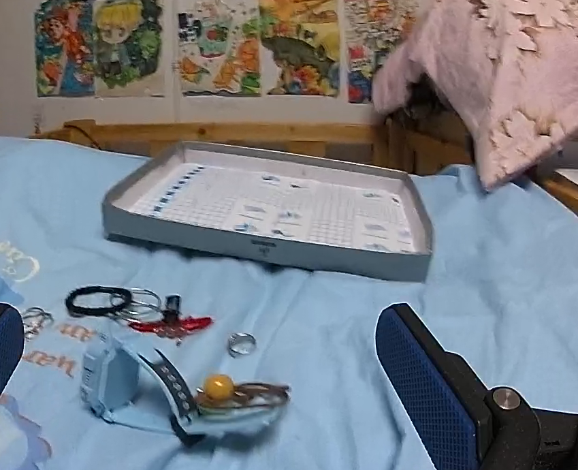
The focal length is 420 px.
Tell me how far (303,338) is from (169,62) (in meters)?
1.204

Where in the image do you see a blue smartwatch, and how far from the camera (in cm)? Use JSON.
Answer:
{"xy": [124, 382], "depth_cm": 22.1}

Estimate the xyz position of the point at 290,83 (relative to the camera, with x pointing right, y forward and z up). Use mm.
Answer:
(16, 1280, 479)

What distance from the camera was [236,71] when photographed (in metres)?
1.263

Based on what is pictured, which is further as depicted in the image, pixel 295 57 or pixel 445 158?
pixel 295 57

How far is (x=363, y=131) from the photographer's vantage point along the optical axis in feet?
4.238

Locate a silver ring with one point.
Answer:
(240, 344)

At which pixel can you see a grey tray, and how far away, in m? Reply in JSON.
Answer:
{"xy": [421, 232], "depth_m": 0.466}

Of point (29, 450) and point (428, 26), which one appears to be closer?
point (29, 450)

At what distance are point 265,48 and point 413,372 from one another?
1.305m

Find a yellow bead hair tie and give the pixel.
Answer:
(220, 388)

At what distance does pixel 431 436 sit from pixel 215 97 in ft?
4.359

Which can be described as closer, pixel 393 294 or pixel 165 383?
pixel 165 383

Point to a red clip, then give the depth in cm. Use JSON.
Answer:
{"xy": [172, 324], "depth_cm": 31.7}

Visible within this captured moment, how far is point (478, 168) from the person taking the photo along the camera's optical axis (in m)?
0.532

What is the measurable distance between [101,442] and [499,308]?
0.281 metres

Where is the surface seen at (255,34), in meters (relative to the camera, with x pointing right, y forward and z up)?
(-0.086, 1.222, 0.633)

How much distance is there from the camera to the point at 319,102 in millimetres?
1304

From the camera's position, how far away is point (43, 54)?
1.212m

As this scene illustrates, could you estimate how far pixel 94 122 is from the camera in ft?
4.225

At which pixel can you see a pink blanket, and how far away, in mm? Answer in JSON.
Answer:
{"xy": [540, 69], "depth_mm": 515}

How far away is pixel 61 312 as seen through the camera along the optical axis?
0.309 meters

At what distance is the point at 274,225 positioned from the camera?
481 millimetres
